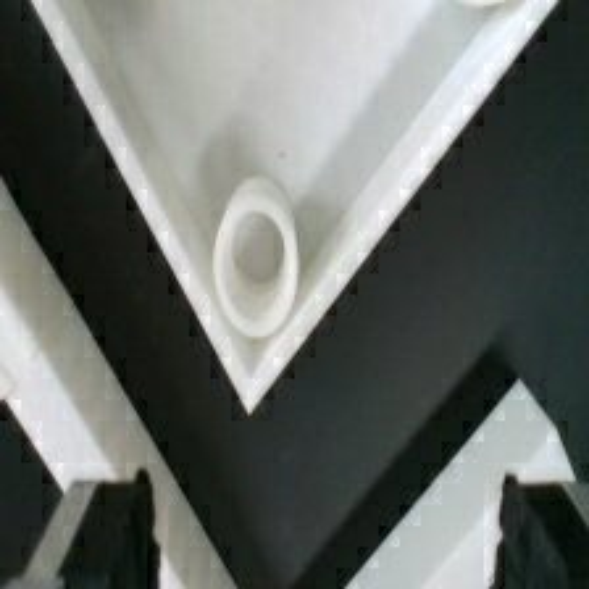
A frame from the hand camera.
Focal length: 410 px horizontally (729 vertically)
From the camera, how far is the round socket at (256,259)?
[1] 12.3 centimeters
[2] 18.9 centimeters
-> 2
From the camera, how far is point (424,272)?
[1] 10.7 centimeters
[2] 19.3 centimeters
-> 2
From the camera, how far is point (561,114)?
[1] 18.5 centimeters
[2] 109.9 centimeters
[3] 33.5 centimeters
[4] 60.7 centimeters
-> 1
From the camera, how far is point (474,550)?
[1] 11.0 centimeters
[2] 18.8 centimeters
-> 2
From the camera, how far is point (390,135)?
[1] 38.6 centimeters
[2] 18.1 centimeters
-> 2
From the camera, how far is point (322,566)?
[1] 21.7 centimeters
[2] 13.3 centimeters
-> 1
